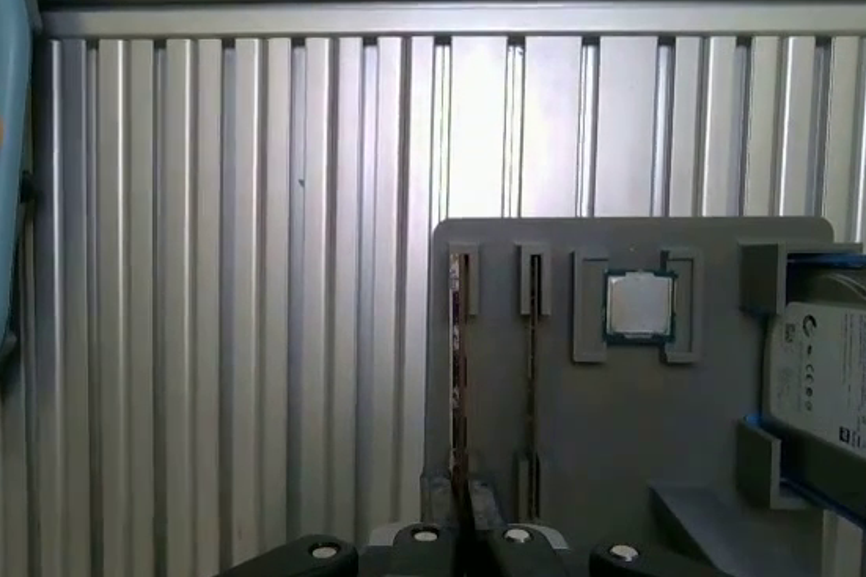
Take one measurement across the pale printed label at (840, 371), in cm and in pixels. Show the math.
Actual span ≈ 5.8 cm
Endpoints: (840, 307), (840, 445)
Apparent span = 445 − 307 = 138 px
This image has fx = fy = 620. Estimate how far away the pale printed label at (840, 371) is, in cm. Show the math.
Depth = focal length × actual span ÷ apparent span = 620 × 5.8 ÷ 138 = 26.1 cm
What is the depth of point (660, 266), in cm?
31.8
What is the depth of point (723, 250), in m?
0.320
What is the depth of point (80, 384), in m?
0.359
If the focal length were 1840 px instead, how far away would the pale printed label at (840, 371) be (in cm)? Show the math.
Depth = focal length × actual span ÷ apparent span = 1840 × 5.8 ÷ 138 = 77.3 cm
